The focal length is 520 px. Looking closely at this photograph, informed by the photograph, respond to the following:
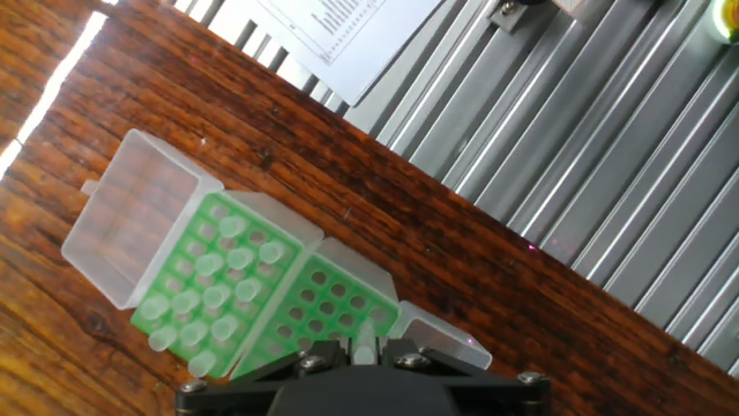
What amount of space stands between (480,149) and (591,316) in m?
0.201

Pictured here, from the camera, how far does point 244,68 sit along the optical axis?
0.516m

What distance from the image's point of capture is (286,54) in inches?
20.28

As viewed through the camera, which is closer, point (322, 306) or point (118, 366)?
point (322, 306)

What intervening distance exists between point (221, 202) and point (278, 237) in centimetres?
5.1

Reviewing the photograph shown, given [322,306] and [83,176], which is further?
[83,176]

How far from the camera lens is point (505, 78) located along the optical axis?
51.3 centimetres

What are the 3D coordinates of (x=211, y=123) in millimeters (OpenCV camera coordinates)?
(-160, -80, 521)

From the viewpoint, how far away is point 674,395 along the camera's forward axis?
529 millimetres

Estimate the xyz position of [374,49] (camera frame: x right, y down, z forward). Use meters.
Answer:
(0.002, -0.151, 0.510)

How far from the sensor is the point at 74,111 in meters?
0.523

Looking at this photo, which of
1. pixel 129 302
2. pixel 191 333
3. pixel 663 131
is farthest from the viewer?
pixel 663 131

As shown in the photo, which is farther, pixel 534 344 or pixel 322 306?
pixel 534 344

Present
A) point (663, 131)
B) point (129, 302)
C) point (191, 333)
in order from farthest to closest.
1. point (663, 131)
2. point (129, 302)
3. point (191, 333)

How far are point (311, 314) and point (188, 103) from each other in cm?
25.9

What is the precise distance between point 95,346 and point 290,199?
25.5 cm

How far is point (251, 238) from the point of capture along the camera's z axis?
15.45 inches

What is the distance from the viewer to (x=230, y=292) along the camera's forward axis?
393 millimetres

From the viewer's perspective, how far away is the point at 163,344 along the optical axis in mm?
390

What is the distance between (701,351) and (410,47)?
1.384 ft

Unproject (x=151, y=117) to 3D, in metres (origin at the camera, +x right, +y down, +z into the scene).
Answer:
(-0.220, -0.086, 0.522)

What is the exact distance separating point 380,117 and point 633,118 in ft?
0.811

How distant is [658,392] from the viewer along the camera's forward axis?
1.737 feet
